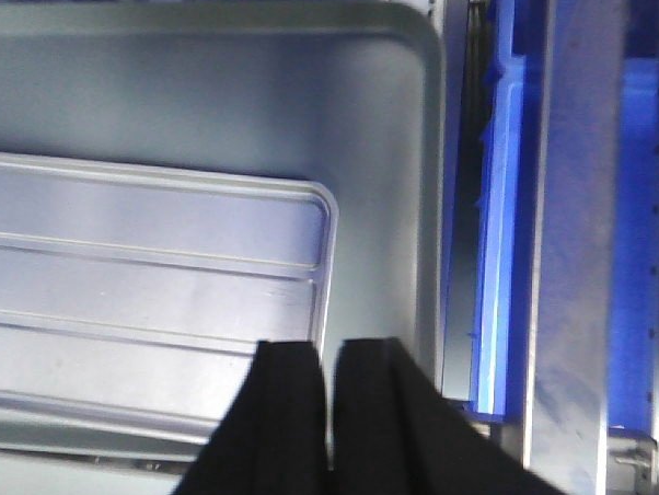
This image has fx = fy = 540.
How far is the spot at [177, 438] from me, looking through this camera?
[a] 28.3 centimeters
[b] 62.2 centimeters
[a] 28.3 centimeters

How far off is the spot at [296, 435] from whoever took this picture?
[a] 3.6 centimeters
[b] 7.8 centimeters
[b] 7.8 centimeters

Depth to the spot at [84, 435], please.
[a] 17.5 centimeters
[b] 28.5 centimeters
[b] 28.5 centimeters

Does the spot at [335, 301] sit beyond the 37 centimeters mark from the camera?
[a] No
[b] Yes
[a] No

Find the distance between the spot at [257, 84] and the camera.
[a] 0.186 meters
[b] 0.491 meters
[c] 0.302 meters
[c] 0.302 meters

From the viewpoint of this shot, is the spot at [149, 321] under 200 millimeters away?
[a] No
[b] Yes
[a] No

